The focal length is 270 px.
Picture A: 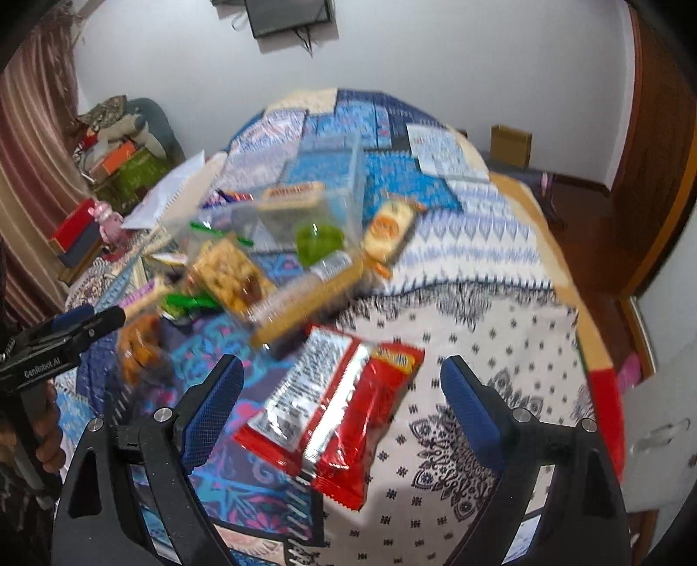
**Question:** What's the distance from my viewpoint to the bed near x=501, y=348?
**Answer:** Depth: 168 millimeters.

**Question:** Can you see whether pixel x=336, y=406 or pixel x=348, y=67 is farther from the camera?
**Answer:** The more distant is pixel x=348, y=67.

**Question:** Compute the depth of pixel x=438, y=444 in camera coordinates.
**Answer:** Its depth is about 143 millimeters.

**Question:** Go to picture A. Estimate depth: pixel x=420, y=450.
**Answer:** Maybe 144 millimeters.

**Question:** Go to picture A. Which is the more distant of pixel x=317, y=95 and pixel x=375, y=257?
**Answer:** Pixel x=317, y=95 lies farther out.

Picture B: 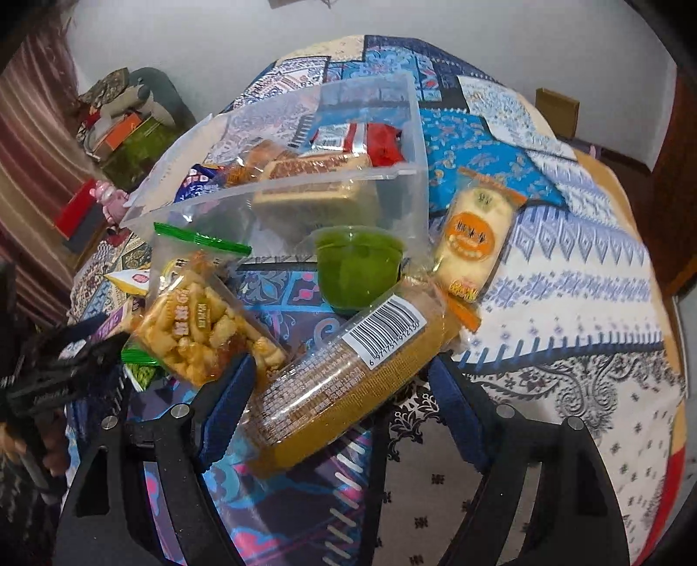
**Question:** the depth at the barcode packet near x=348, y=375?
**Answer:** 101 millimeters from the camera.

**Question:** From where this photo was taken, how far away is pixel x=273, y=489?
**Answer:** Somewhere near 107 millimeters.

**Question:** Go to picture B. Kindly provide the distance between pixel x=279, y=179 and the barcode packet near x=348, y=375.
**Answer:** Best guess: 101 millimeters.

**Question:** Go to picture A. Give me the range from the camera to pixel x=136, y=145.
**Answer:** Approximately 1120 millimeters.

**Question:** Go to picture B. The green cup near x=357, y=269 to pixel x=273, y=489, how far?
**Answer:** roughly 124 millimeters

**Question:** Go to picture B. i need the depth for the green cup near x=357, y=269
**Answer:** Maybe 137 millimeters.

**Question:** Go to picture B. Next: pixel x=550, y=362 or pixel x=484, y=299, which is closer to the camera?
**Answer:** Pretty sure it's pixel x=550, y=362.

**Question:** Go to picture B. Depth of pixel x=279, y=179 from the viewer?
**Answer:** 130 millimeters.

